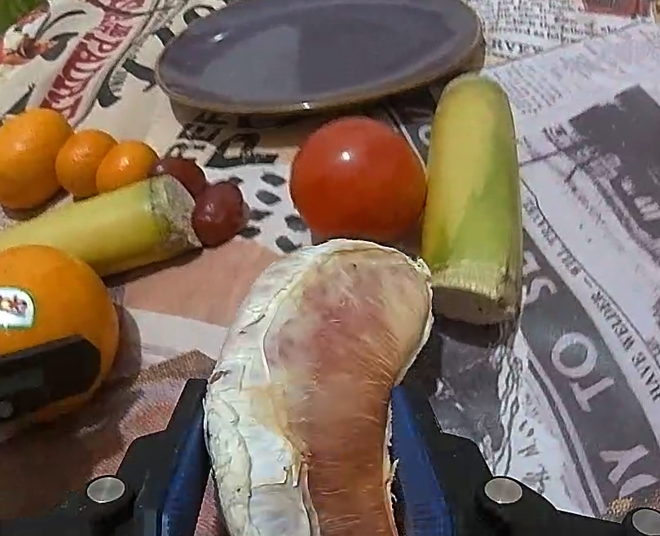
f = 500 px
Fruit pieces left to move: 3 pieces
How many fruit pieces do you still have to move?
3 pieces

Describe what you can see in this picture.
Your gripper holds a peeled citrus segment above a printed cloth with oranges, small dark red fruits, a tomato, two yellow-green stalk pieces and a grey plate laid out in sunlight.

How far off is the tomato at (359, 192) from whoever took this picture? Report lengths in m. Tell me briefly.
Looks like 0.166 meters.

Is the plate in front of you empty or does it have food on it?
The plate is empty.

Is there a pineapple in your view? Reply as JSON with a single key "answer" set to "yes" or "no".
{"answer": "no"}

